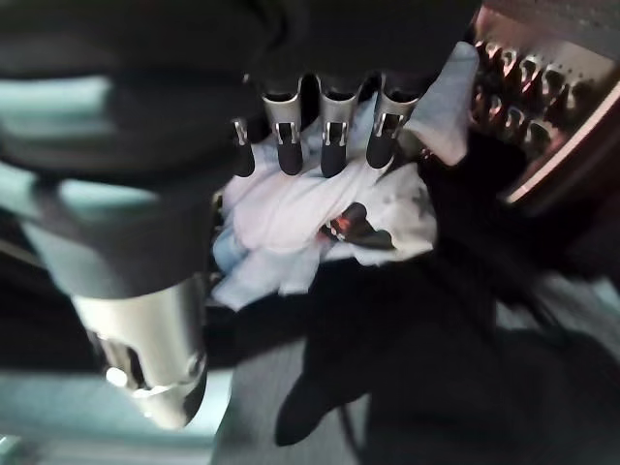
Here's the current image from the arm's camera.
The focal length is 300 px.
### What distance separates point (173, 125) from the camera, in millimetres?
47 millimetres.

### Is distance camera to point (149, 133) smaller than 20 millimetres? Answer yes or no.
No.

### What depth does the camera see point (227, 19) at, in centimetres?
4.3 centimetres.

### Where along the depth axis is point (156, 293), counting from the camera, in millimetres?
64 millimetres.

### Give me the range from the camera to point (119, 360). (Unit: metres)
0.073 metres.

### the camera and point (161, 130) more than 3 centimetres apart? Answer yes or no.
Yes.

